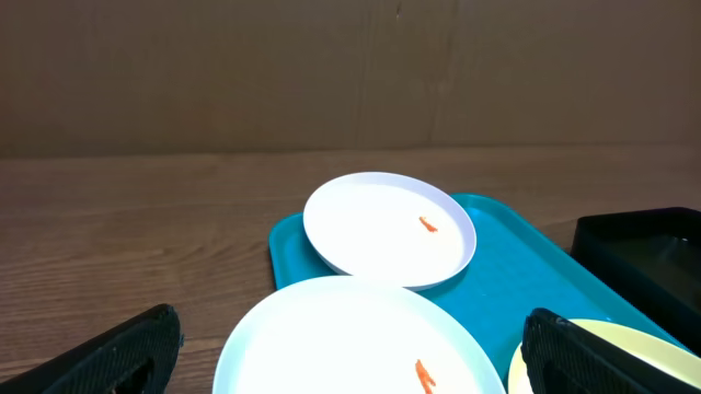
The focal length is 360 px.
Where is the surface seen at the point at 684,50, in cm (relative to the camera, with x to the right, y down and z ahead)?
(63.6, -28.3, 67.6)

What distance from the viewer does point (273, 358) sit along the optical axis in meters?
0.25

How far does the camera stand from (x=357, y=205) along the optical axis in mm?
422

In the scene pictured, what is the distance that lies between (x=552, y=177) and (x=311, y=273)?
1.489 ft

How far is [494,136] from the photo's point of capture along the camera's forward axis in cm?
68.8

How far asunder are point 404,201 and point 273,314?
8.82 inches

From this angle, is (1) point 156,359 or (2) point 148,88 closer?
(1) point 156,359

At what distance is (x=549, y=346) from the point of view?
84 millimetres

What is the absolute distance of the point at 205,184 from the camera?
1.608 feet

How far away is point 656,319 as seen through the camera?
1.015ft

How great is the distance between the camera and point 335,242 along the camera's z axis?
0.37m

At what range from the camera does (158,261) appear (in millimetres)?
353

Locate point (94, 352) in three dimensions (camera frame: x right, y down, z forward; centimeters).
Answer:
(-4.8, 2.9, 6.6)

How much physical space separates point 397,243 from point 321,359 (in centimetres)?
16.2

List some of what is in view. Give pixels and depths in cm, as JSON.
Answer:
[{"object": "cardboard wall", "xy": [328, 66], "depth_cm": 55.4}]

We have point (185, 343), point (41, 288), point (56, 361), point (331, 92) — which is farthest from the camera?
point (331, 92)

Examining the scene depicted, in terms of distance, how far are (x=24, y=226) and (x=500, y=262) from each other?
51.9 cm

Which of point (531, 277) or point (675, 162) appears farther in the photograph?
point (675, 162)
